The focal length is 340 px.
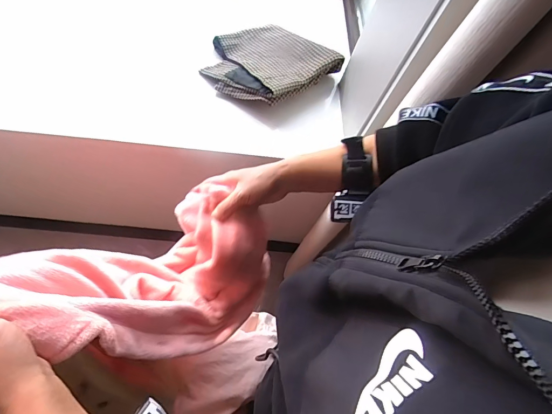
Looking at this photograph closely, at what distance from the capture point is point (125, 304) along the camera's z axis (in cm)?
35.4

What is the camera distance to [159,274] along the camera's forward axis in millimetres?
515

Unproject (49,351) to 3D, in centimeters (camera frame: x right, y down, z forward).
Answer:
(-19.1, 12.1, 26.4)

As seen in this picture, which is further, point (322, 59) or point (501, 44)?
point (322, 59)

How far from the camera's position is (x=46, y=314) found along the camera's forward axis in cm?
27.0

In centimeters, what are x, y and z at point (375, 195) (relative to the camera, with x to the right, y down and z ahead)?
(8.3, -0.9, 29.5)

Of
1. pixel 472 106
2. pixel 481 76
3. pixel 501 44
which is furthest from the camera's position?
pixel 481 76

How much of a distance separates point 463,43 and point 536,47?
71 mm

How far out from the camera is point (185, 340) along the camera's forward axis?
450 mm

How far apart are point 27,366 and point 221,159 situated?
638 millimetres

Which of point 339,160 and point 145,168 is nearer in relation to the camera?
point 339,160

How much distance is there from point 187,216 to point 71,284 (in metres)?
0.18

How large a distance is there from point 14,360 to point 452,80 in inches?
21.61

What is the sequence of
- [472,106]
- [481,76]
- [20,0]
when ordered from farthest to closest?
[20,0] > [481,76] > [472,106]

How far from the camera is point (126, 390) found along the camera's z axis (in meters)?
0.41

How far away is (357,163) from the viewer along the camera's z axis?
40.9 centimetres

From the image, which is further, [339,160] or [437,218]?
[339,160]

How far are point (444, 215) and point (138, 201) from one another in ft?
3.42

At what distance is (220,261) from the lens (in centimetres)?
43.9

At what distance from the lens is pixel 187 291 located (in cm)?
50.8

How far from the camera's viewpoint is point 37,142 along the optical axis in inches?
29.65

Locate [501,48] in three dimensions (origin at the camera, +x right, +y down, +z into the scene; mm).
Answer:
(255, -182, 415)
